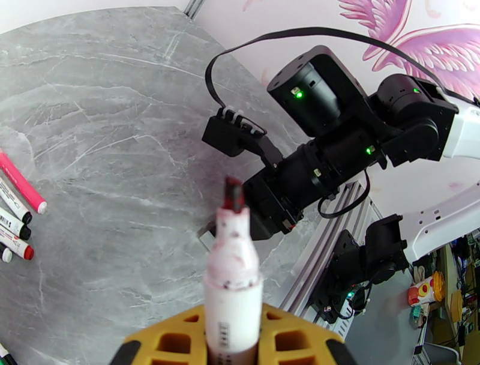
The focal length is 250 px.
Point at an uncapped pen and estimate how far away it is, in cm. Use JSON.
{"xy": [233, 274], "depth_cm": 5.4}
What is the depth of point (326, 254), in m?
0.42
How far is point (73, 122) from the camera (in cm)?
27.6
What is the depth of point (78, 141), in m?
0.27
